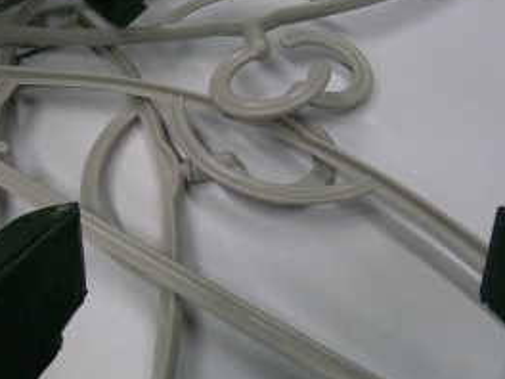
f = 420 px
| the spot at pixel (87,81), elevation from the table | 2.0 cm |
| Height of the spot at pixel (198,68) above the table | 0.0 cm |
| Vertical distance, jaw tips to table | 8.4 cm |
